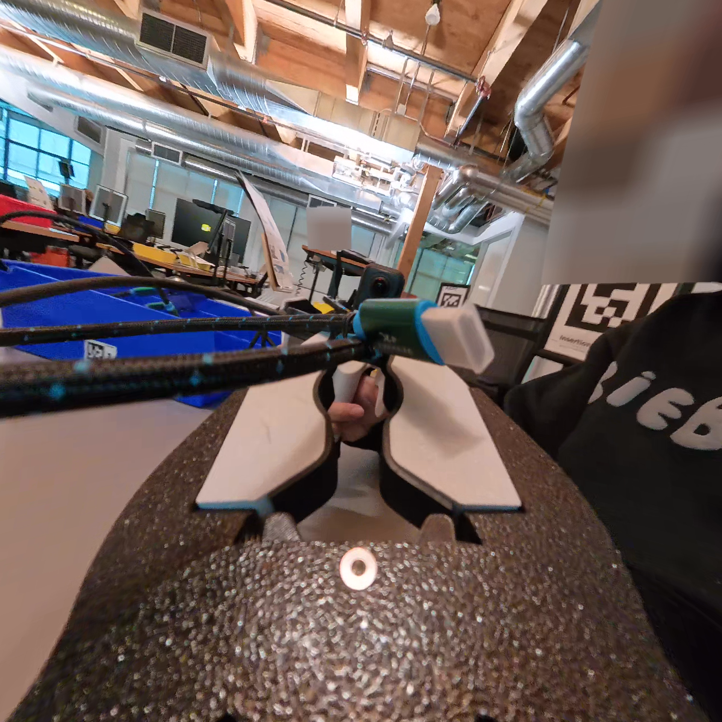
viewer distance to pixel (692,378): 0.27 m
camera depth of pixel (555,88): 2.10 m
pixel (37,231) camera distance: 1.56 m
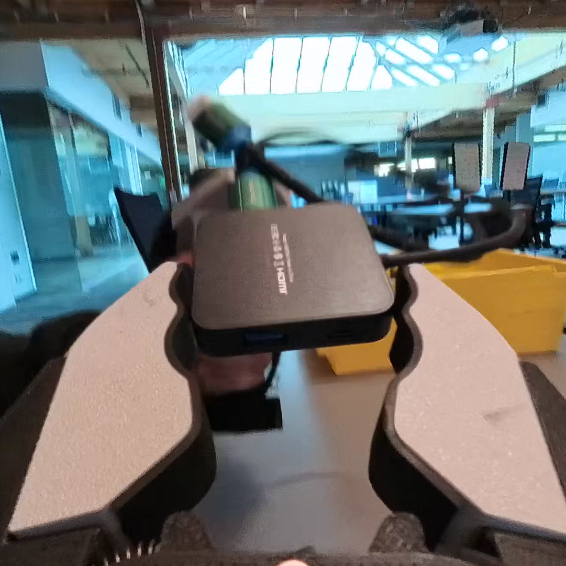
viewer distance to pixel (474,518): 0.06 m
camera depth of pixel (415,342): 0.09 m
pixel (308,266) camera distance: 0.12 m
